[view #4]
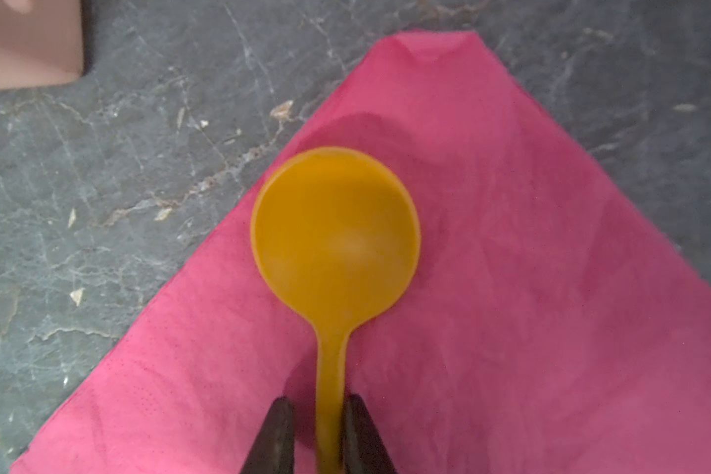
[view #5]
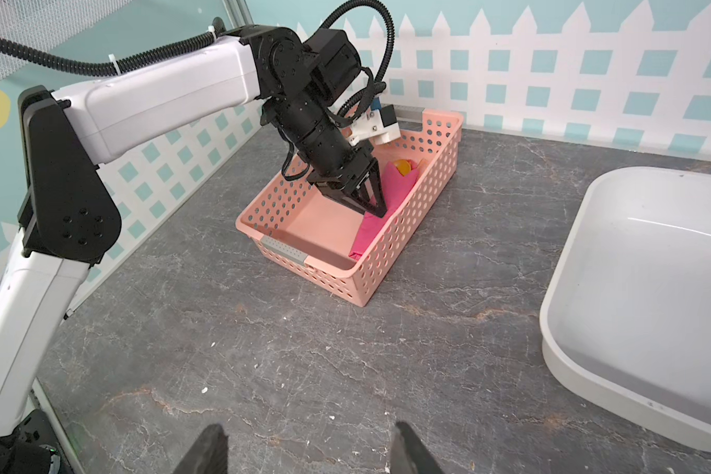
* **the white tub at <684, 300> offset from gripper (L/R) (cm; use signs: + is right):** 37
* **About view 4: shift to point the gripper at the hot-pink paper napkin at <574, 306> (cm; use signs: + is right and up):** [6, 3]
